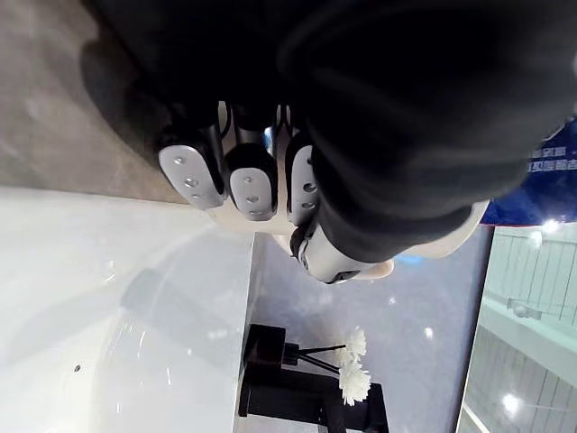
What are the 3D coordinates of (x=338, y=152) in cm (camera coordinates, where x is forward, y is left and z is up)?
(6.1, -0.9, 1.6)

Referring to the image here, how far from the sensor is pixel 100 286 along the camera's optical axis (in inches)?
6.98

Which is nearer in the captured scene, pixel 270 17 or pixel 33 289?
pixel 270 17

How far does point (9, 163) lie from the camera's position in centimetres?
7.8

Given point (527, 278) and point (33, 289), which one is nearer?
point (33, 289)

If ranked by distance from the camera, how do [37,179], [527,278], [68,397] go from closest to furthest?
[37,179]
[68,397]
[527,278]

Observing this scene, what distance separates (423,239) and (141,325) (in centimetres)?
22.7

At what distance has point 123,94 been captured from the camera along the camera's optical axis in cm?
9.3

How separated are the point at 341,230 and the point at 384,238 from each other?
1.3 cm

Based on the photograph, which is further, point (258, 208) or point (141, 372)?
point (141, 372)

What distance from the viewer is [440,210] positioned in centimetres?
6.5

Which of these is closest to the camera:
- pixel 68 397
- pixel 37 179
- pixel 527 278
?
pixel 37 179

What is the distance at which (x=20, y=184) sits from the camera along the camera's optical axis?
0.084 metres

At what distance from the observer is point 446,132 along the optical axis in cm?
4.7

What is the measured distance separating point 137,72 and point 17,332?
14.0 centimetres

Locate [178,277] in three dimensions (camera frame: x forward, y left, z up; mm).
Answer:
(225, 97, -42)

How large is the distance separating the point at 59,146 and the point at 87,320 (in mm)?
148

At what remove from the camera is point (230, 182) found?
0.347 feet

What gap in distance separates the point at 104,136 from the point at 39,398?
177mm

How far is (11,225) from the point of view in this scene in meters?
0.092

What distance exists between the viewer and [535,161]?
32.0cm

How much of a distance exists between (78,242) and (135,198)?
0.110ft

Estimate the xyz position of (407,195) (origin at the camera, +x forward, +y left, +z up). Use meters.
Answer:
(0.060, -0.024, 0.007)
